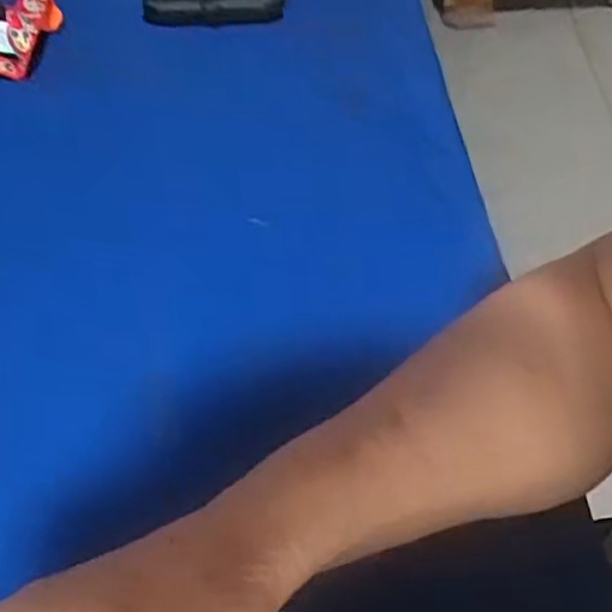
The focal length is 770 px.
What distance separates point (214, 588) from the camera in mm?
223

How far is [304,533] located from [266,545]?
0.016 meters

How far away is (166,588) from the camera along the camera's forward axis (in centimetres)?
22.1

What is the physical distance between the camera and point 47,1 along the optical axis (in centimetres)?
62.1

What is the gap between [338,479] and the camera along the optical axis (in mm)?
267

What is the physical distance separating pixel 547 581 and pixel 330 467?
174mm

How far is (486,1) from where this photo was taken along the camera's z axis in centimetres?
230.3

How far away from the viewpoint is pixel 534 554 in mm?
391

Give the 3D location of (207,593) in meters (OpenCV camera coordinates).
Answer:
(-0.029, 0.085, 0.222)

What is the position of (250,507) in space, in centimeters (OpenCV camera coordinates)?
(-1.8, 6.7, 25.2)

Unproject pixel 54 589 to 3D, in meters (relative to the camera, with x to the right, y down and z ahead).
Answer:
(-0.076, 0.086, 0.229)

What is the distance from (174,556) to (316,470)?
0.195ft

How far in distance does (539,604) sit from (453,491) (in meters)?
0.110

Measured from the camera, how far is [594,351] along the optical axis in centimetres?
32.1

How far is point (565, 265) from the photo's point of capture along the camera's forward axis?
36.4cm

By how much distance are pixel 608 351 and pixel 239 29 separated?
471 millimetres

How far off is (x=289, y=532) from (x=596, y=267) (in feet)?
0.650

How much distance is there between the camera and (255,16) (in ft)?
2.190
